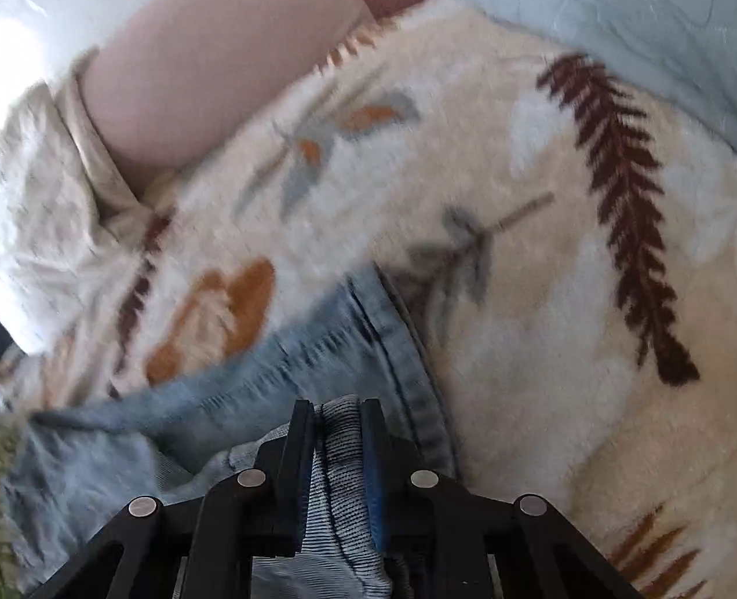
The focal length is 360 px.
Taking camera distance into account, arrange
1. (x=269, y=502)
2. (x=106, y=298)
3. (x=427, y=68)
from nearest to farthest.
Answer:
(x=269, y=502) → (x=427, y=68) → (x=106, y=298)

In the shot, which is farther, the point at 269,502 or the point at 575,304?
the point at 575,304

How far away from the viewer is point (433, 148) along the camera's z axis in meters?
0.203

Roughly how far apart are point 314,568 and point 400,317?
0.119 meters

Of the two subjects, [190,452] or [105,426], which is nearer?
[190,452]

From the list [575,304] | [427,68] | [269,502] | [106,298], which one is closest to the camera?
[269,502]

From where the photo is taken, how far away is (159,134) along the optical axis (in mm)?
331

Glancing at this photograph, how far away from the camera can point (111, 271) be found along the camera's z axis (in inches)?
13.63

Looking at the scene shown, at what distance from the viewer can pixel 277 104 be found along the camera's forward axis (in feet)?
1.069

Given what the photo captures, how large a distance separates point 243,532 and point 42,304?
496mm

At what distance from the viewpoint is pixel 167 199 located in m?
0.357

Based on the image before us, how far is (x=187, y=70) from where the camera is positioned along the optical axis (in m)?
0.295

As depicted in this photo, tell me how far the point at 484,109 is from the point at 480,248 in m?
0.105

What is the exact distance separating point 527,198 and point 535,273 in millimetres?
42

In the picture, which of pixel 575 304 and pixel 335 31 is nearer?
pixel 575 304

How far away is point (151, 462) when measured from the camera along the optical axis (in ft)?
0.664

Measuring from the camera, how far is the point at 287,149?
0.902 ft

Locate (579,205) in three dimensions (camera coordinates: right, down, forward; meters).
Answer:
(0.106, -0.047, 0.150)

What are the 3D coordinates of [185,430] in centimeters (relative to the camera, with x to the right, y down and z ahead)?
(-12.1, 8.7, 20.3)

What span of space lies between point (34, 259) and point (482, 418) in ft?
1.619

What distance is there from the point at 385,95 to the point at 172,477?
320 millimetres

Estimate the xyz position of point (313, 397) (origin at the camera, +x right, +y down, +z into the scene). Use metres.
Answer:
(-0.026, 0.047, 0.167)

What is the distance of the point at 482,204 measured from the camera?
0.572ft
